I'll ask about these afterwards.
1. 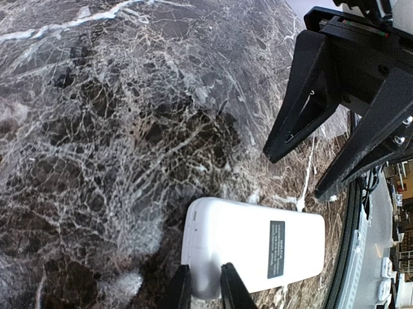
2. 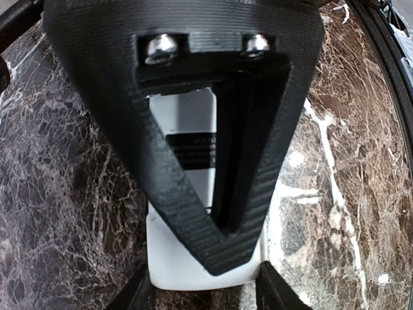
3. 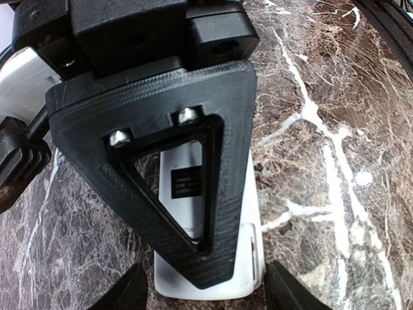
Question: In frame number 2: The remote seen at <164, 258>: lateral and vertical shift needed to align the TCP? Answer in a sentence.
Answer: Adjust 1.8 cm to the left and 1.3 cm up.

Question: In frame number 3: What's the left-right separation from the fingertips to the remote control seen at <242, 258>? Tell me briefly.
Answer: Around 1.6 cm to the right.

